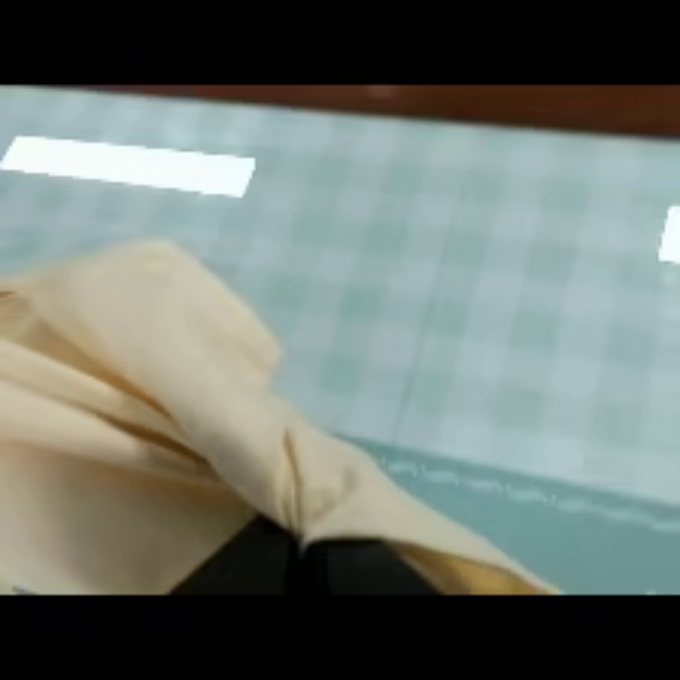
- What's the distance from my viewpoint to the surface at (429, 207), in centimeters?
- 69.7 cm
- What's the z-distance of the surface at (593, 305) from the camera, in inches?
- 24.4 in
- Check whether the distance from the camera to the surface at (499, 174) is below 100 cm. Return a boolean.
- True
